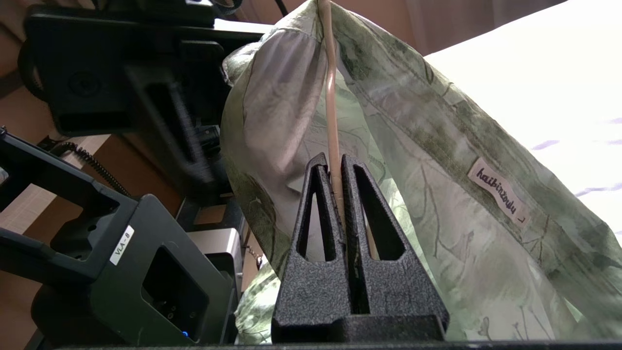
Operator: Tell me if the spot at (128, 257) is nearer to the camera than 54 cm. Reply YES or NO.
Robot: YES.
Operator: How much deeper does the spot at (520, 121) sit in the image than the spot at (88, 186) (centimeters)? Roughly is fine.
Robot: 20 cm.
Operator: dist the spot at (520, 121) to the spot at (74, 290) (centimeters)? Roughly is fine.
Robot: 62 cm.
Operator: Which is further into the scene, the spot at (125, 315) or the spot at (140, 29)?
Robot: The spot at (125, 315).
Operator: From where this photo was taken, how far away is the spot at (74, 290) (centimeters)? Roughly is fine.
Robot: 26 cm.
